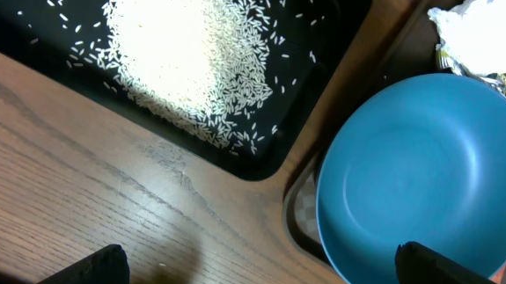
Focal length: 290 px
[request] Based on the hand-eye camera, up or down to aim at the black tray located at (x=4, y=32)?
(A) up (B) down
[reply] A
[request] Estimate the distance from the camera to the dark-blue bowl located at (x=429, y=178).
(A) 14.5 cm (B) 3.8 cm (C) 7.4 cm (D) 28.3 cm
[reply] D
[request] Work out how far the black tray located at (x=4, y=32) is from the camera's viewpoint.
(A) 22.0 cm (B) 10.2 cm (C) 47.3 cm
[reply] A
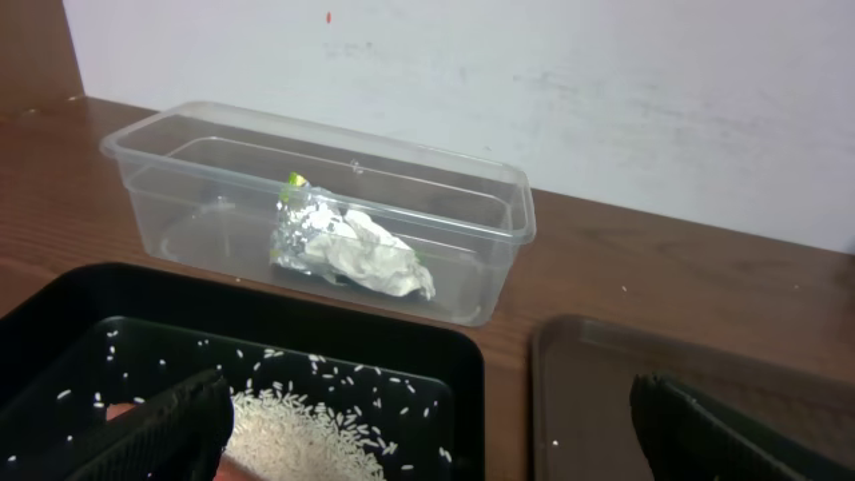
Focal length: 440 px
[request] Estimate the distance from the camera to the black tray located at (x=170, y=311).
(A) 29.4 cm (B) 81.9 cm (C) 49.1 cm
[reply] A
